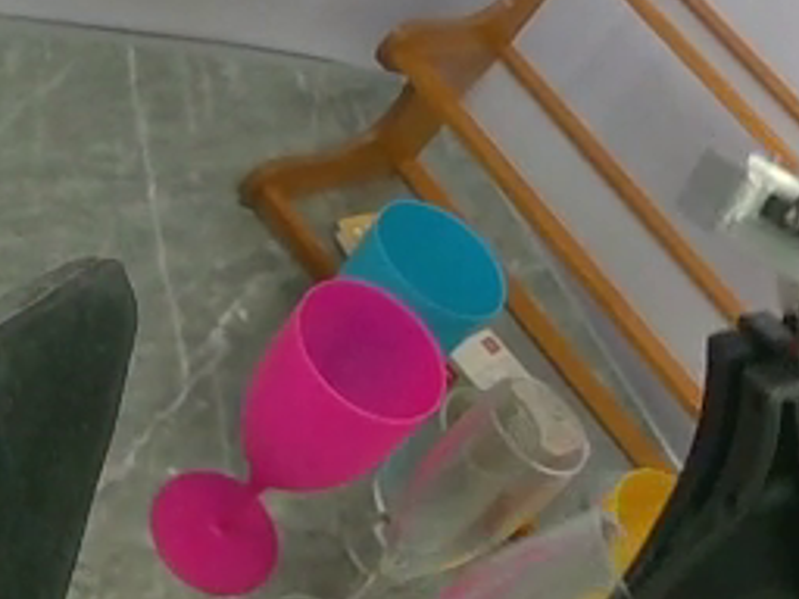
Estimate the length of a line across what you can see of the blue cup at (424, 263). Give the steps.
Real span ≈ 8.5 cm
Edges: (373, 225), (495, 318)
Apparent span = √((495 − 373)² + (318 − 225)²) = 153 px
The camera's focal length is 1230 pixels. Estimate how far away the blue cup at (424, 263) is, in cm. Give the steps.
Depth = focal length × real span / apparent span = 1230 × 8.5 / 153 = 68.3 cm
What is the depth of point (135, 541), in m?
0.624
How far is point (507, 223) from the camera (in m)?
1.044
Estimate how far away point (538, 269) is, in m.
1.017
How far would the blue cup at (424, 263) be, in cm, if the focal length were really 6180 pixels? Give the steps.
Depth = focal length × real span / apparent span = 6180 × 8.5 / 153 = 343.3 cm
